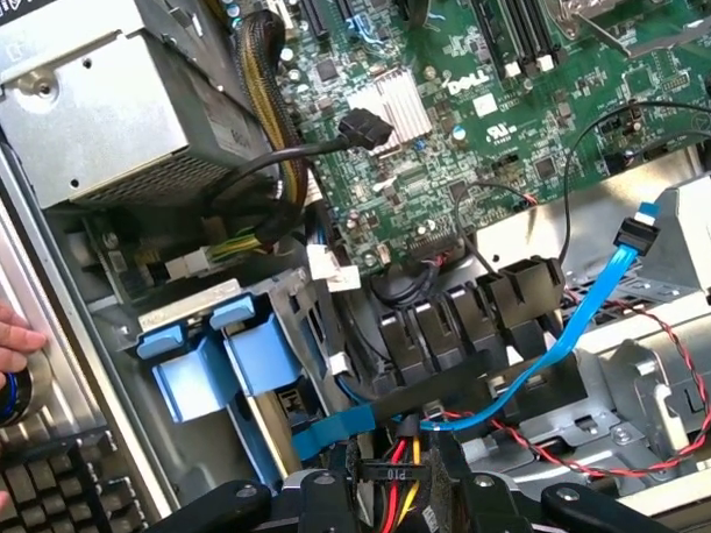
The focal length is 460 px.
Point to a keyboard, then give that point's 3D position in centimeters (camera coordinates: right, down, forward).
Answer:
(48,490), at (-22.3, 16.3, 32.8)

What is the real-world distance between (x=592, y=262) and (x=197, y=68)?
277mm

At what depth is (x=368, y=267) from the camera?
12.32 inches

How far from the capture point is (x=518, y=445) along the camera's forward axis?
233 millimetres

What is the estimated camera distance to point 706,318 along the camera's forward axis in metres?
0.227

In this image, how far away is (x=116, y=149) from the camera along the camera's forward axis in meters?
0.166

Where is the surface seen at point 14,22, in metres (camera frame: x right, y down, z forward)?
(-0.121, -0.086, 0.161)

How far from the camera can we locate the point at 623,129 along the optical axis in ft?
0.969

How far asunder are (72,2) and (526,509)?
208 millimetres

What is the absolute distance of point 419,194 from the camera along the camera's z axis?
30.6 centimetres

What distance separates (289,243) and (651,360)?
0.660ft

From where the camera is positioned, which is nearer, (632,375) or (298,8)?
(632,375)

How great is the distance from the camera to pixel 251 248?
25.0 cm

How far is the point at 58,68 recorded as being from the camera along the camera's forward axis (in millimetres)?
164

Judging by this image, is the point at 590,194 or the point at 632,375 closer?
the point at 632,375

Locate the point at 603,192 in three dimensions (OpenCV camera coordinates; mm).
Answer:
(170, -51, 312)

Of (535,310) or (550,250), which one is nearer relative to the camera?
(535,310)

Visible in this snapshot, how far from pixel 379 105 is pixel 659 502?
24.8 centimetres
